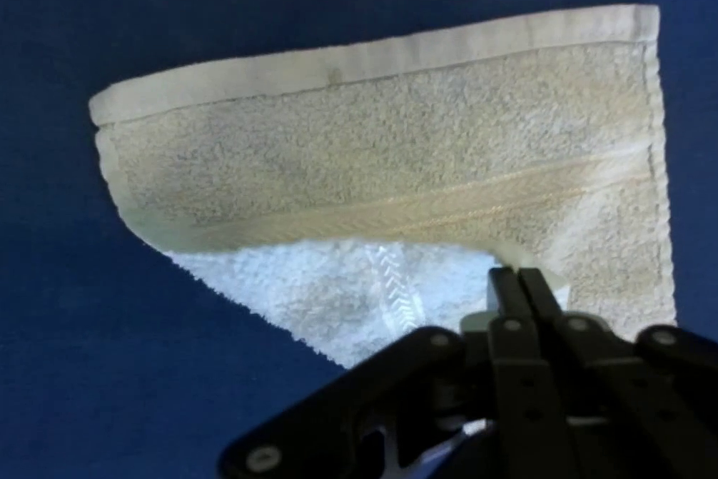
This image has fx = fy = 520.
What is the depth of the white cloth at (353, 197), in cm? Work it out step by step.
True span ≈ 23.4 cm
Opposite edges: (124, 221), (664, 166)
Span in the image = sqrt((664 - 124)^2 + (221 - 166)^2) = 543 px
Distance from the camera = focal length * true span / span in the image = 520 * 23.4 / 543 = 22.4 cm
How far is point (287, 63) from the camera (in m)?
0.208
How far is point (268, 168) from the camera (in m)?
0.214
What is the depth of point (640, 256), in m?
0.247
